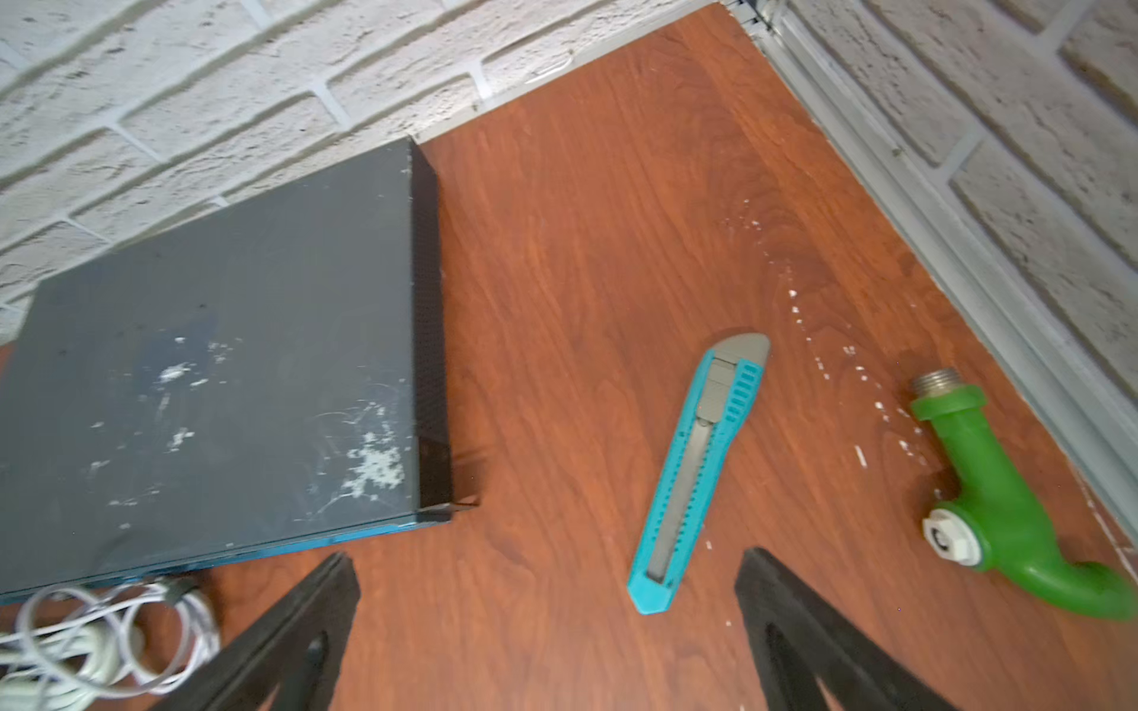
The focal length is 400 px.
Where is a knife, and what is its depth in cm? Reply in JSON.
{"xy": [694, 467], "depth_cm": 23.0}
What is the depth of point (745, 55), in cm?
33.6
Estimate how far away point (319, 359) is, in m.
0.285
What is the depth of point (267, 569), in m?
0.289
